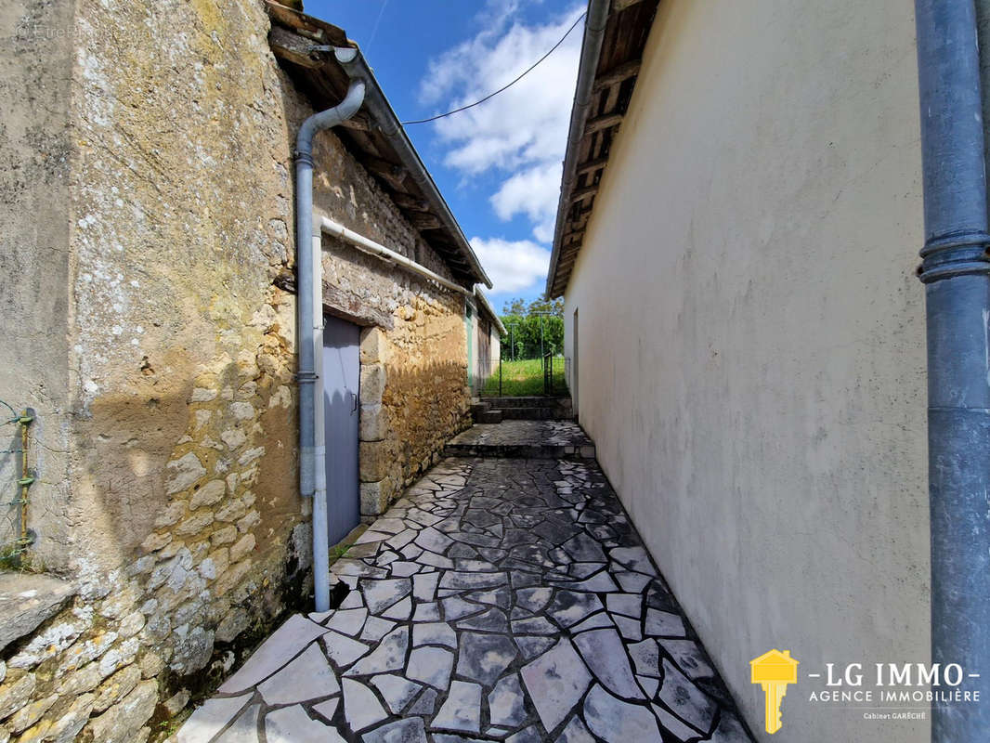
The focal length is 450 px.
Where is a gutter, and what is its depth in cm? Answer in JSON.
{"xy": [311, 334], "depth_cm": 255.9}
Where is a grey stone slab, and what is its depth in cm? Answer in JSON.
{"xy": [274, 653], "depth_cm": 220.2}
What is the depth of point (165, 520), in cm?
185.4
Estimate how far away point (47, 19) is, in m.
1.641
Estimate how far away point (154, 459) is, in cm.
182.1
